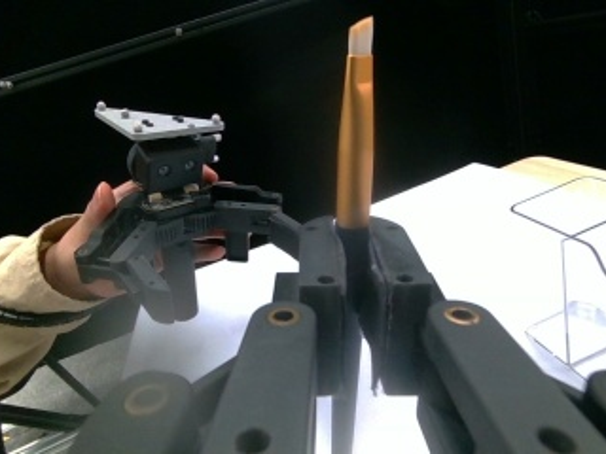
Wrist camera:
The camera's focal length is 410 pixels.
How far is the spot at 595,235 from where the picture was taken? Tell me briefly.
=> Roughly 0.218 meters.
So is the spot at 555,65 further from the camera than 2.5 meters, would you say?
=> no
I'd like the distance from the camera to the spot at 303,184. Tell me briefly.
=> The spot at 303,184 sits about 1.335 meters away.
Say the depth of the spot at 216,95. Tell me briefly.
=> It's roughly 1.190 meters from the lens.
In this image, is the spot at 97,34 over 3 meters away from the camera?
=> no
